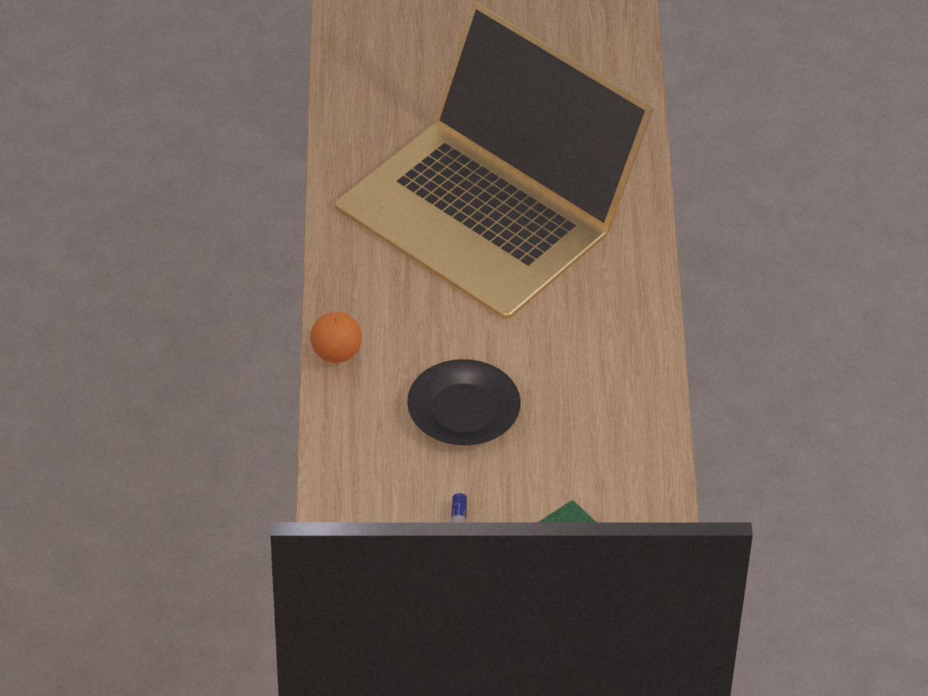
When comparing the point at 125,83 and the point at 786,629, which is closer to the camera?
the point at 786,629

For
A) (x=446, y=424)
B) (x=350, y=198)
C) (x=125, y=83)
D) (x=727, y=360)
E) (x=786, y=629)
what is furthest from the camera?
(x=125, y=83)

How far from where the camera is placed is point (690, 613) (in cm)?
384.2

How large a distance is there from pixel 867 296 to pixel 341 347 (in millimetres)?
1668

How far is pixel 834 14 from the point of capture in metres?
6.326

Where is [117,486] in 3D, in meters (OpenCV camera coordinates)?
(-0.614, 0.244, 5.479)

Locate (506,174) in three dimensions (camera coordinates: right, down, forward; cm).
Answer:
(6.5, -26.5, 471.8)

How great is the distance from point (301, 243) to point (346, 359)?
144.7 cm

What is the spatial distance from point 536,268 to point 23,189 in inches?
66.23

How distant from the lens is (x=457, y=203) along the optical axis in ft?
15.332

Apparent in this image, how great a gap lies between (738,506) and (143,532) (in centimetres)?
104.9

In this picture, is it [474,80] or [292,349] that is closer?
[474,80]

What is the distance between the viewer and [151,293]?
5.785 m

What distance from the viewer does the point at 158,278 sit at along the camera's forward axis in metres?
5.810

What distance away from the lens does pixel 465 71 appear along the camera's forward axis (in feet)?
15.514

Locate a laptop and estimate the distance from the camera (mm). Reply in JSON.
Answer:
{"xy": [506, 168], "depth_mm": 4725}

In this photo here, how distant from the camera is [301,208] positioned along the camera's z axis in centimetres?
593.7

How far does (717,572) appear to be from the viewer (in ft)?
12.401
